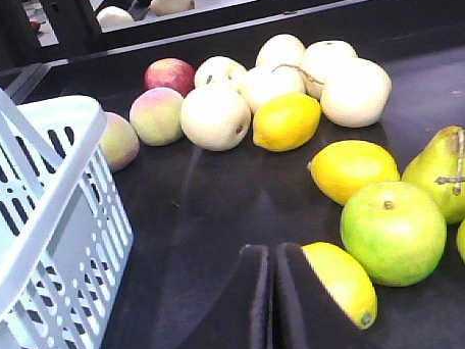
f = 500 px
To grasp the green apple @ (x=394, y=226), what opening width is needed?
Answer:
About 7.3 centimetres.
Give me the depth of the red apple @ (x=171, y=72).
Answer:
About 71.6 centimetres.
